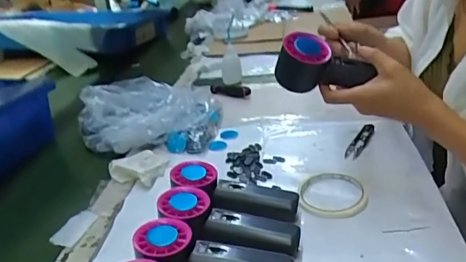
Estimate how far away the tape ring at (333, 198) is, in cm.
57.4
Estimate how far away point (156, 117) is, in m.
0.729
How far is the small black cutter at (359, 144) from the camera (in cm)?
69.2
